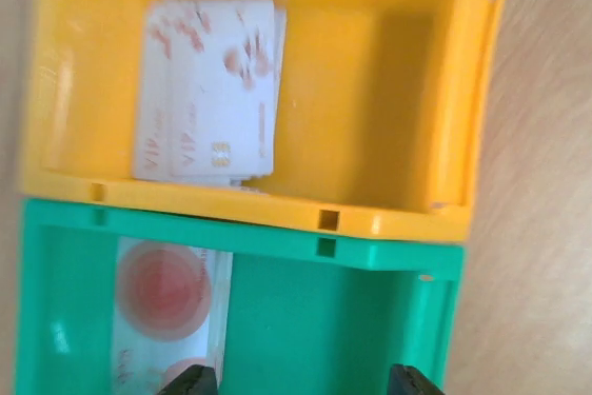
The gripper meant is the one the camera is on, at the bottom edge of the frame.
Tell me whether the hand should shift up or down, as the wrist camera sees it, to point at the yellow bin @ (388, 68). Tell me briefly. -> Up, toward the yellow bin @ (388, 68).
how far sideways is the yellow bin @ (388, 68) from the tool tip
Tell me briefly. -> 42mm to the right.
From the fingertips, how far forward (along the gripper axis) is the yellow bin @ (388, 68)? Tell me briefly. -> Something like 153mm.
